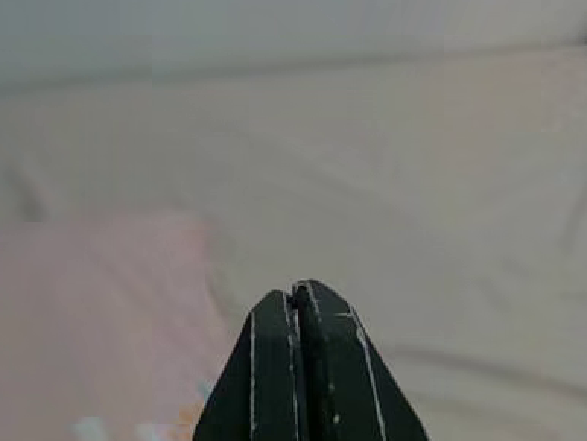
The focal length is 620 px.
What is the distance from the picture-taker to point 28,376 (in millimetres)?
370

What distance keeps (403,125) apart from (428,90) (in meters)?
0.113

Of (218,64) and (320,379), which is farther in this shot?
(218,64)

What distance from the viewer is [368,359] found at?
0.272 ft

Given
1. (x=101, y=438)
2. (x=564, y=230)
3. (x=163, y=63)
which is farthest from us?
(x=163, y=63)

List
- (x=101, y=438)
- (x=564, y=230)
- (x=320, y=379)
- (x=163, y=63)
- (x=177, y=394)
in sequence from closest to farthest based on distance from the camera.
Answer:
(x=320, y=379)
(x=101, y=438)
(x=177, y=394)
(x=564, y=230)
(x=163, y=63)

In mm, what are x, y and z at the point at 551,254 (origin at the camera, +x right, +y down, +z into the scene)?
(285, 38, 708)

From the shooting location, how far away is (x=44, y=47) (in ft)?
2.612

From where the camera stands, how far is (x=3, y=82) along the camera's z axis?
31.63 inches

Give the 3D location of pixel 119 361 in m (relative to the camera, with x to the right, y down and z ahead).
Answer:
(-0.113, 0.091, 0.398)

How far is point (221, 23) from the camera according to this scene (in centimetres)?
86.3

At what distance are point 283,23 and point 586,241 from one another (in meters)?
0.496

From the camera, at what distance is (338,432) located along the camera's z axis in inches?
2.84

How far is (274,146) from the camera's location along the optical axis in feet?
2.618

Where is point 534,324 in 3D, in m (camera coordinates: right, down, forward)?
(0.232, 0.101, 0.618)

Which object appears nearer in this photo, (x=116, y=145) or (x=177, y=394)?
(x=177, y=394)

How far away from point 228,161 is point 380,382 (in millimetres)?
699

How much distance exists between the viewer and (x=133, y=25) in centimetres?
82.0

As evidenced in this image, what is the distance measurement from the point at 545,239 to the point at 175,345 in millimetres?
477

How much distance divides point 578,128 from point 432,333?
0.493 m

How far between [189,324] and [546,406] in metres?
0.317

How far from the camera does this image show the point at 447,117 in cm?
89.1

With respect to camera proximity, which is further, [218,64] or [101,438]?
[218,64]
